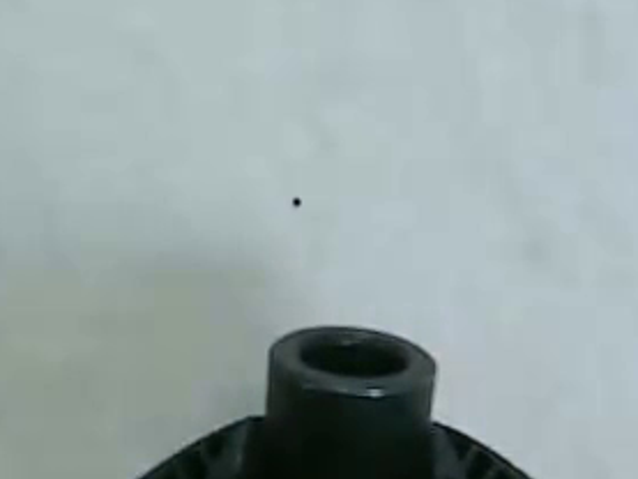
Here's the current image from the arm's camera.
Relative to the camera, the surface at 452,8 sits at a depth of 0.13 meters.
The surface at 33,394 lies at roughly 0.15 meters from the camera.
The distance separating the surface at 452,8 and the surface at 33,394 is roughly 0.08 meters.
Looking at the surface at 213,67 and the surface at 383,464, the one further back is the surface at 213,67.
